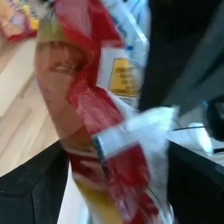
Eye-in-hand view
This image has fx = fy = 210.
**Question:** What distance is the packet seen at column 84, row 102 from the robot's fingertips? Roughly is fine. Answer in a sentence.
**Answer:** The gap from the gripper tips to the packet seen at column 84, row 102 is around 0.04 meters.

